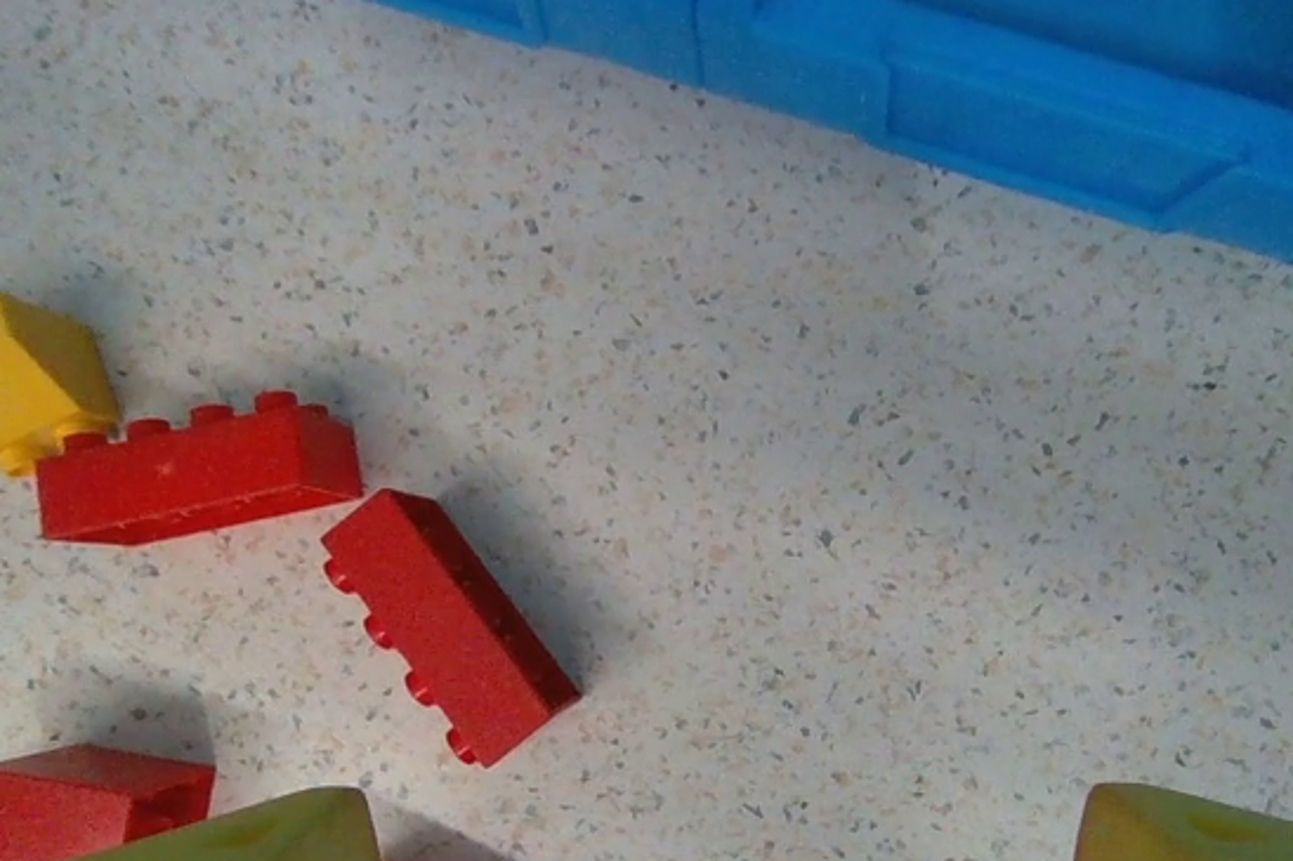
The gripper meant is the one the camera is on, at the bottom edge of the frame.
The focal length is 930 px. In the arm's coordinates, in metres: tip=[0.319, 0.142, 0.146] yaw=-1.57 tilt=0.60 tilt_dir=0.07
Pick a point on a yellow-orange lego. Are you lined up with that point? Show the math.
Yellow-orange lego: at (29, 373)
Where the gripper would land if lowered straight down: (747, 710)
Error right in the image ≈ -0.172 m
Error up in the image ≈ 0.082 m
Image right, in the arm's axes = (cos(yaw), sin(yaw)) = (cos(-1.57), sin(-1.57)) = (0.001, -1.000)
Image up, in the arm's axes = (-sin(yaw), cos(yaw)) = (1.000, 0.001)
Move = error right × image right + error up × image up = -0.172 × (0.001, -1.000) + 0.082 × (1.000, 0.001) = (0.082, 0.172) m
Goal = tip + move = (0.319, 0.142) + (0.082, 0.172) = (0.401, 0.314) m
Length of the move = √(0.082² + 0.172²) = 0.191 m
Lined up (within 0.02 m)? 0.191 ≥ 0.02, so no
